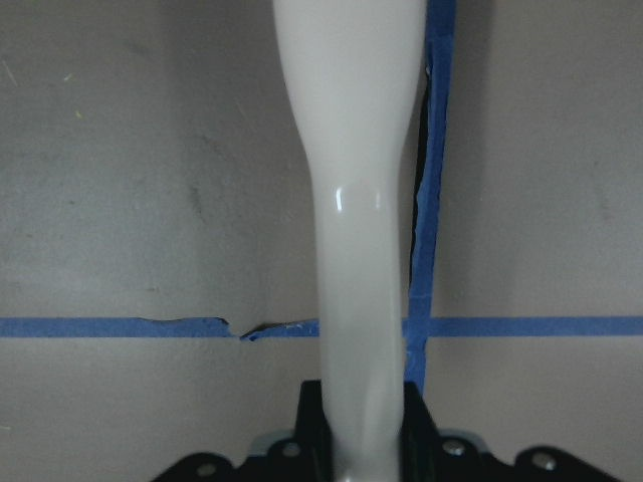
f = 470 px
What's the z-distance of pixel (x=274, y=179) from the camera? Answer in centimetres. Roughly 18.4 cm
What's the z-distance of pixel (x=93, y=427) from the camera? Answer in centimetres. Roughly 22.7 cm
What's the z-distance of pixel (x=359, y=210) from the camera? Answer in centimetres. Roughly 12.0 cm
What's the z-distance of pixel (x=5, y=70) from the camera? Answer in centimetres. Roughly 16.9 cm
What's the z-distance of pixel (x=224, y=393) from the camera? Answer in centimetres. Roughly 22.0 cm
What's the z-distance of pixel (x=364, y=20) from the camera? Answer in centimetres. Roughly 11.0 cm
